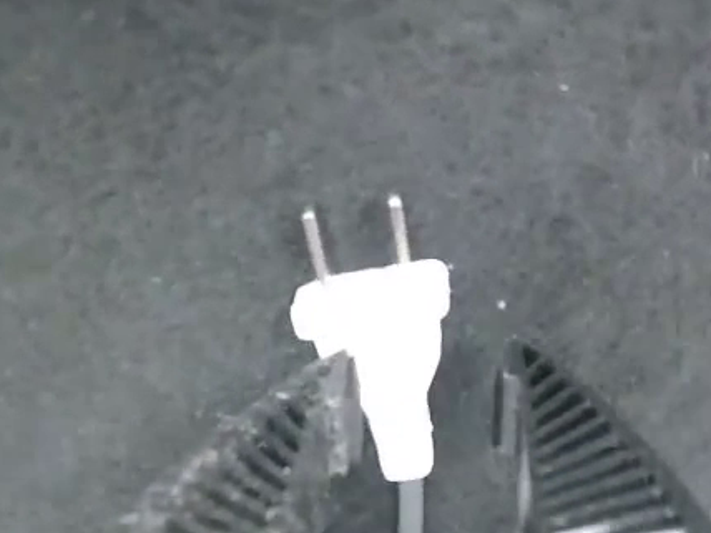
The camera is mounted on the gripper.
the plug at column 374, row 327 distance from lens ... 11.9 cm
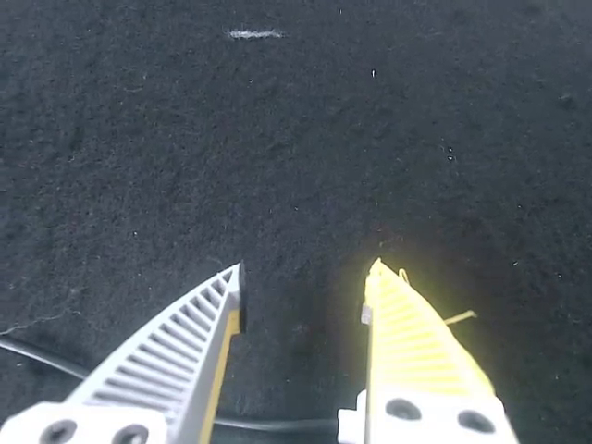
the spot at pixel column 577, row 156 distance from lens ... 23.5 cm
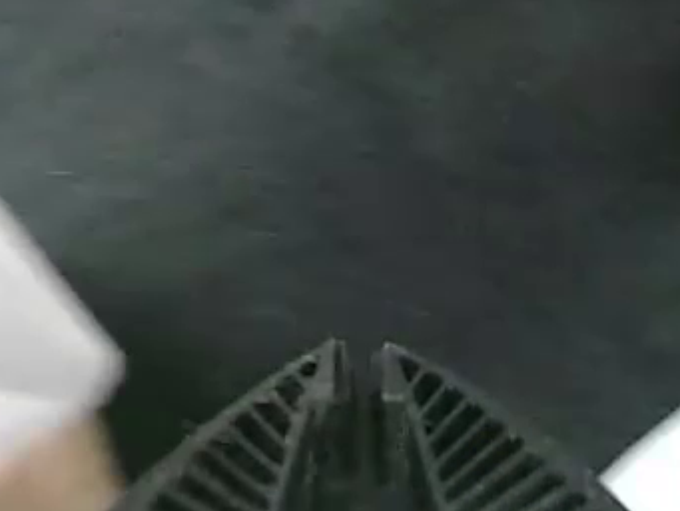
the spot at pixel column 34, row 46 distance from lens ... 17.9 cm
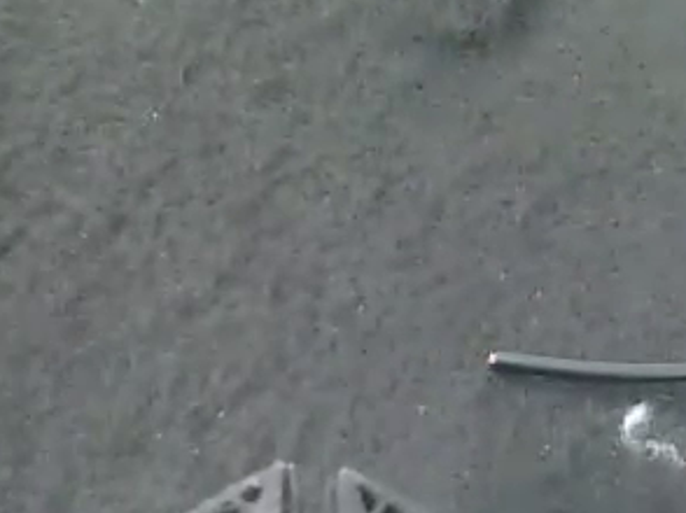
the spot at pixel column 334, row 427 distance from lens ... 18.3 cm
